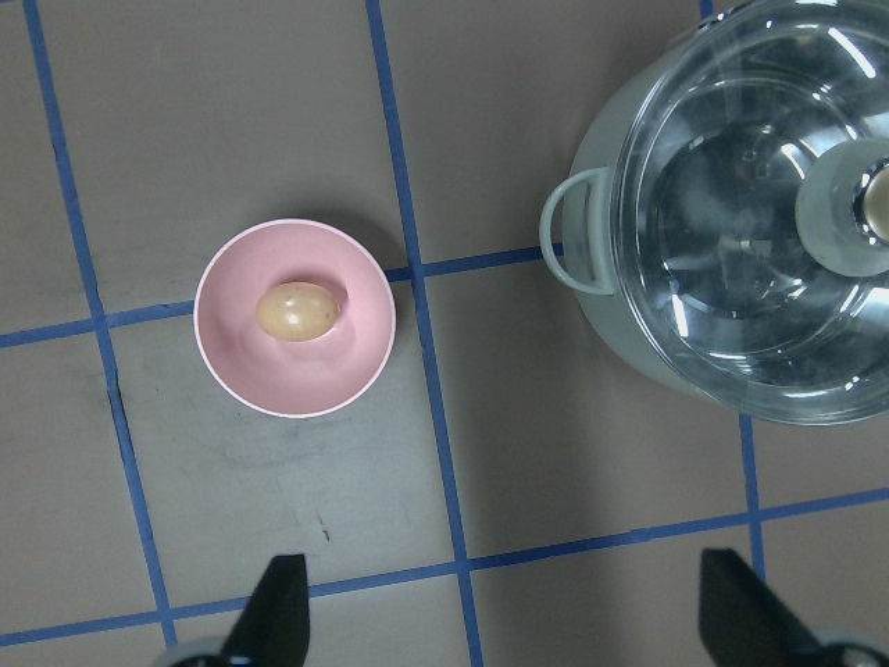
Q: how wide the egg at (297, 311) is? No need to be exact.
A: 2 in
